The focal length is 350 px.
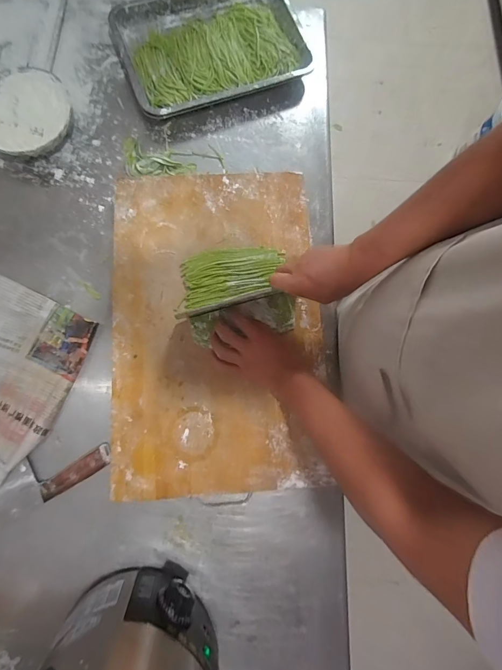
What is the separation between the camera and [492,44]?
1639 mm

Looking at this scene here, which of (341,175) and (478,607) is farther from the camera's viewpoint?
(341,175)

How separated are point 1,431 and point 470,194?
2.422ft

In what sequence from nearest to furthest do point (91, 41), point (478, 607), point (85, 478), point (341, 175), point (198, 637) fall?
point (478, 607), point (198, 637), point (85, 478), point (91, 41), point (341, 175)

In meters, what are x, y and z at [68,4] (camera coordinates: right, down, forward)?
(-0.416, -0.751, 0.652)

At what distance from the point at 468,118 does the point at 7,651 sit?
2342 millimetres

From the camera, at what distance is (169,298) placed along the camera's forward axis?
613mm

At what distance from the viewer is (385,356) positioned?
0.427 meters

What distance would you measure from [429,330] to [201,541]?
493 mm

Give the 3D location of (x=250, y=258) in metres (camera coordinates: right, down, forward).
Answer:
(-0.007, -0.149, 0.640)

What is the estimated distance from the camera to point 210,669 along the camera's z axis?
502 mm

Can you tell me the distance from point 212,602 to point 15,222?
2.391 ft

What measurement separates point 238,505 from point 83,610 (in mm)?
251

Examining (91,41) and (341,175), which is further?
(341,175)

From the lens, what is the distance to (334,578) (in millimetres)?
638

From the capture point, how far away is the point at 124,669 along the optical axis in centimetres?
49.9

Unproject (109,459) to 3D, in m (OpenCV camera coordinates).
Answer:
(-0.238, 0.194, 0.592)

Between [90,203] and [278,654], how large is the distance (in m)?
0.810

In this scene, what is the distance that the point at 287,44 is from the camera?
68.0 cm

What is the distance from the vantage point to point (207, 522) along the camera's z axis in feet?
2.051

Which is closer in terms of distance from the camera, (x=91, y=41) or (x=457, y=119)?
(x=91, y=41)

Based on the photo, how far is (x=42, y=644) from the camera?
22.81 inches

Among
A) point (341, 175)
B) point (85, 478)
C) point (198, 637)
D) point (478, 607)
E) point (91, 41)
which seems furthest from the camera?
point (341, 175)
